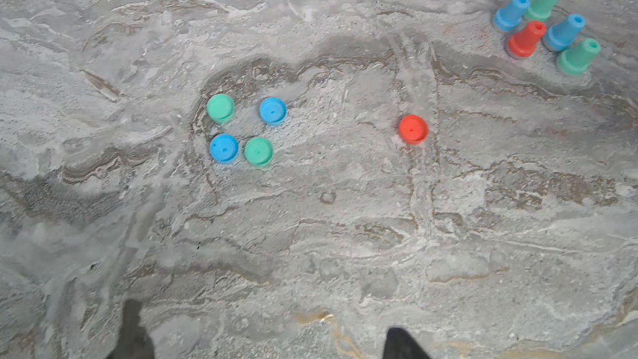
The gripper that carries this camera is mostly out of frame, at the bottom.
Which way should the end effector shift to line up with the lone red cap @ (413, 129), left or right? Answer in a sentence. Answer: For the lone red cap @ (413, 129), it's right.
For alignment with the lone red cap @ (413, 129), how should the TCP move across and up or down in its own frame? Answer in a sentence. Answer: The gripper should go 5.4 inches right and 2.8 inches down.
